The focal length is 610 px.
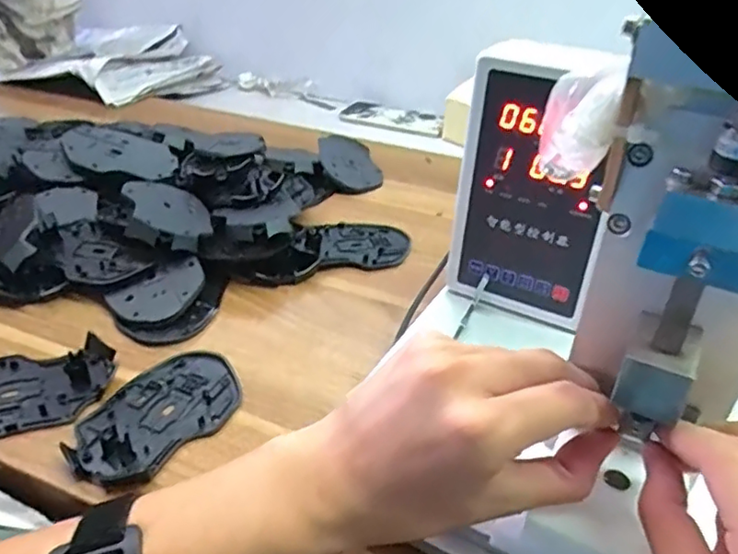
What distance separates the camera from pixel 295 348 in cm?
44.7

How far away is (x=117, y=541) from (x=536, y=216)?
12.19 inches

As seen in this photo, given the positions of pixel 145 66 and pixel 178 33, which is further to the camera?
pixel 178 33

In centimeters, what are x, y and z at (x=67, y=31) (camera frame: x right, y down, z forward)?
(-56.4, -45.9, 114.3)

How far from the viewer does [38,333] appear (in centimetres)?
44.7

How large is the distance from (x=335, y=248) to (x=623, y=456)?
1.072 ft

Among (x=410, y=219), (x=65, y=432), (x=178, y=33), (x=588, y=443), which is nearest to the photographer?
(x=588, y=443)

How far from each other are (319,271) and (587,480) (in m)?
0.32

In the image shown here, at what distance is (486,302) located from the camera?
0.45 meters

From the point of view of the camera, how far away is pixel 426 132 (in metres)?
0.96

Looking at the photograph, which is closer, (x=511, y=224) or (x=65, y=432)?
(x=65, y=432)

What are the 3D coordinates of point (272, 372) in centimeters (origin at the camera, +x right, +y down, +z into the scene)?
(-6.7, 6.6, 42.5)

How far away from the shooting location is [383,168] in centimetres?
74.1

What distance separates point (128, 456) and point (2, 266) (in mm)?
202

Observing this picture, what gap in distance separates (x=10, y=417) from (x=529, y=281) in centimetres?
35.0

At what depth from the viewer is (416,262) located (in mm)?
558

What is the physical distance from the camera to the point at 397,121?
967 millimetres

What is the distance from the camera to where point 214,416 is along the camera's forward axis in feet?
1.25

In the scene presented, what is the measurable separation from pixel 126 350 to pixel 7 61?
76.4 cm

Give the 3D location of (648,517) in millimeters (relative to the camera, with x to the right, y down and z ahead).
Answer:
(108, 93, 237)

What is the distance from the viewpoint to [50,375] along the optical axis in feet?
1.31

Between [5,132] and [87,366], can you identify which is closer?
[87,366]

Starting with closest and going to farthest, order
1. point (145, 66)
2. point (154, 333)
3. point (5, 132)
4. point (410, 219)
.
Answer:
point (154, 333), point (410, 219), point (5, 132), point (145, 66)
